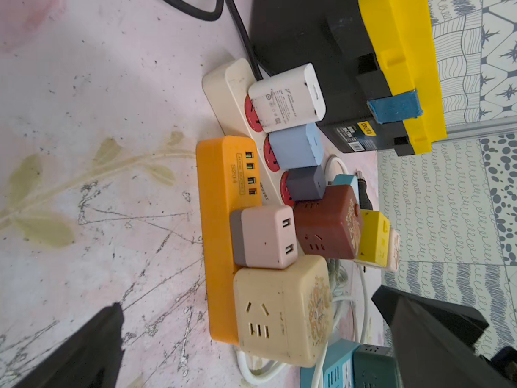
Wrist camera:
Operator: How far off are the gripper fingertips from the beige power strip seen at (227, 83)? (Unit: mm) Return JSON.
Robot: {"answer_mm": 195}
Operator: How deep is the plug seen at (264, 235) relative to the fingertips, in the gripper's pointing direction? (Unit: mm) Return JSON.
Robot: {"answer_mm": 100}
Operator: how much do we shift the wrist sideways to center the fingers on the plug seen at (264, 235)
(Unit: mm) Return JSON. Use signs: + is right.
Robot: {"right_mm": 3}
